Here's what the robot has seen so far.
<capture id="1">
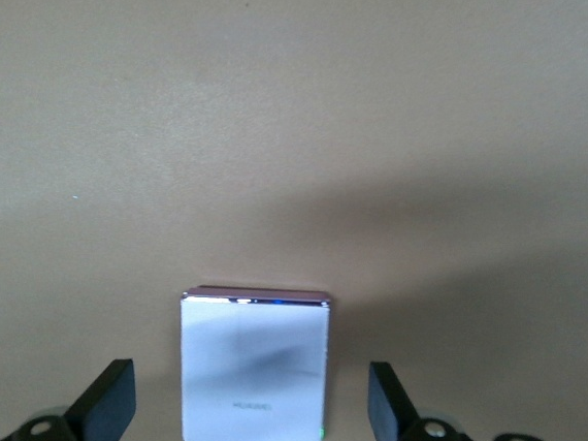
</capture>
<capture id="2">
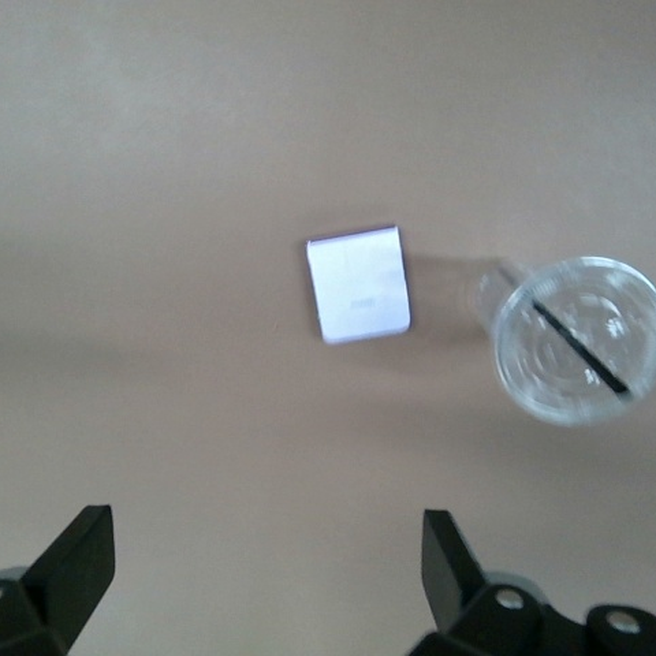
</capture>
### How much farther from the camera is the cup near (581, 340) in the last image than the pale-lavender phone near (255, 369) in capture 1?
10.6 centimeters

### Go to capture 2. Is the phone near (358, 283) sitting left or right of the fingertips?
Right

